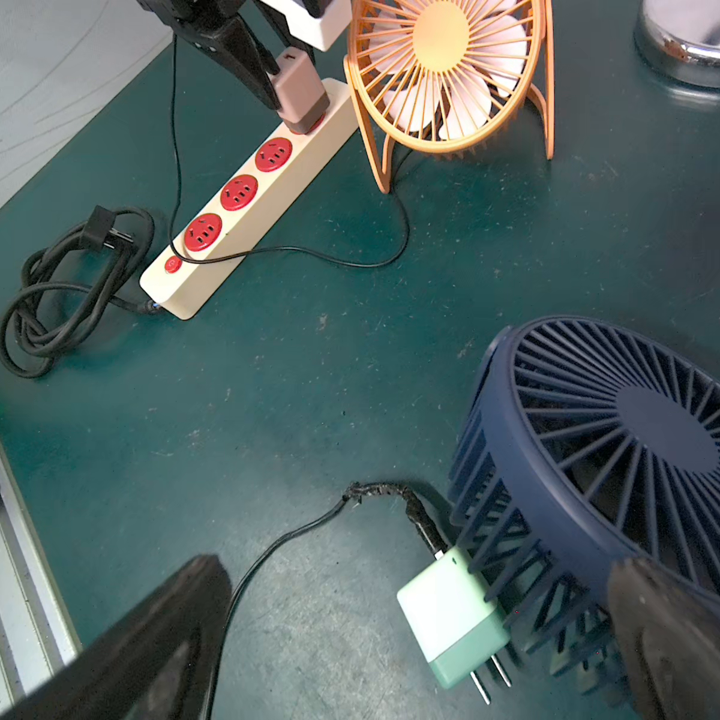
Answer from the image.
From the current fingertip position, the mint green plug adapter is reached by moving 2.0 cm right, 10.9 cm down and 6.1 cm forward.
